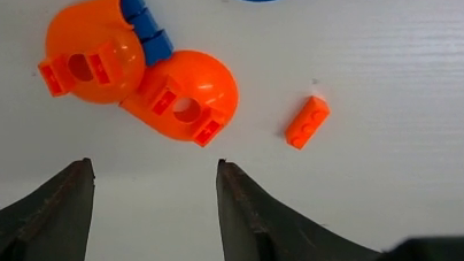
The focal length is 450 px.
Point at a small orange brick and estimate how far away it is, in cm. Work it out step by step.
Pixel: (307, 122)
Edge pixels: (290, 145), (323, 100)
Size in the image = √((323 - 290)² + (145 - 100)²) = 56 px
Actual size ≈ 2.5 cm
Distance = focal length · actual size / size in the image = 450 · 2.5 / 56 = 20.1 cm
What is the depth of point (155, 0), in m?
0.188
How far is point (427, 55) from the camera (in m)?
0.192
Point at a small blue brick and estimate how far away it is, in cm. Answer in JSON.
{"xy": [146, 30], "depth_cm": 18.8}
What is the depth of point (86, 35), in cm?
18.3
